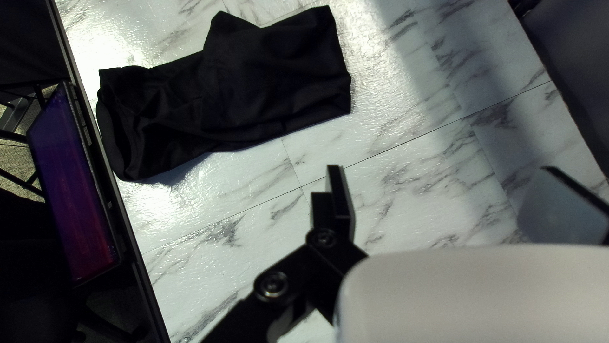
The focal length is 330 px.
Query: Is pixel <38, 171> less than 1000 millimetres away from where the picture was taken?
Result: yep
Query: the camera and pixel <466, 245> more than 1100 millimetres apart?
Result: nope
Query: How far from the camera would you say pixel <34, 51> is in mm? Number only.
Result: 680
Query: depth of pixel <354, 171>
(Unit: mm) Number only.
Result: 575
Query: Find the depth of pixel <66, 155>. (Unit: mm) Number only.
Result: 623
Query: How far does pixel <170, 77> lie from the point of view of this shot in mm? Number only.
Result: 601
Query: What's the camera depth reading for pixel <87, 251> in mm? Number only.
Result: 604
